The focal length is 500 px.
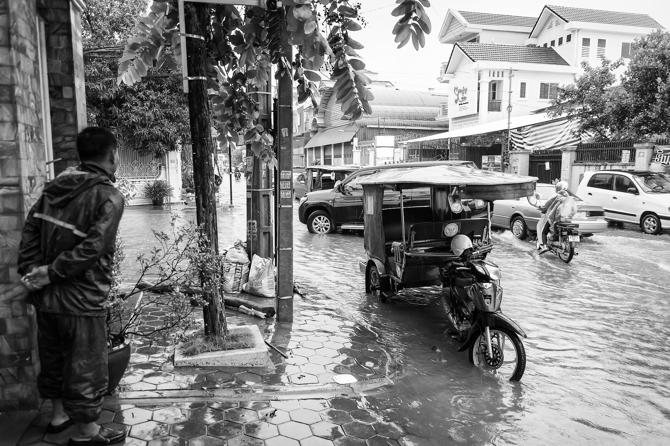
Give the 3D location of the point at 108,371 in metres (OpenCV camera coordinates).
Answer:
(-1.57, 1.03, 3.44)

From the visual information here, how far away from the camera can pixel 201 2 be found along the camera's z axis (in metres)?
4.38

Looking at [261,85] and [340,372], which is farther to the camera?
[261,85]

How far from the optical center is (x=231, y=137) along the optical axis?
19.7 feet

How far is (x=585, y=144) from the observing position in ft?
66.1

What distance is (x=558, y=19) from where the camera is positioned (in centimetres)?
3431

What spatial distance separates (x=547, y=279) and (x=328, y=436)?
695 centimetres

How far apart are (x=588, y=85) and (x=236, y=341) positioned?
1878cm

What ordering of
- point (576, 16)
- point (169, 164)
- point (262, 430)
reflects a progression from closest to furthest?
point (262, 430)
point (169, 164)
point (576, 16)

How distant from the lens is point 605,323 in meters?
6.71

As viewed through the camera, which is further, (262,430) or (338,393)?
(338,393)

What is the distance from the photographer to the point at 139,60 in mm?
5281

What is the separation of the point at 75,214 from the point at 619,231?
16.2 meters

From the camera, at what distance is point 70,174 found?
3062 millimetres

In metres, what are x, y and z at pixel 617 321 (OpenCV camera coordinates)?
(3.86, 1.34, 6.79)

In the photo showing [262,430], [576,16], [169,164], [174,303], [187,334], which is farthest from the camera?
[576,16]

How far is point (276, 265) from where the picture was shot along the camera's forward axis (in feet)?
20.9

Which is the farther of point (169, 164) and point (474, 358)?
point (169, 164)

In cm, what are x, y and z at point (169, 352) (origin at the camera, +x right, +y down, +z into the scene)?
(-167, 131, 502)

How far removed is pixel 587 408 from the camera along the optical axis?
4.32 metres

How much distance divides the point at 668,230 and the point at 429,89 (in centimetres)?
4500

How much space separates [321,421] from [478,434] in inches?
47.6

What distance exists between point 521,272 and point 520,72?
1055 inches
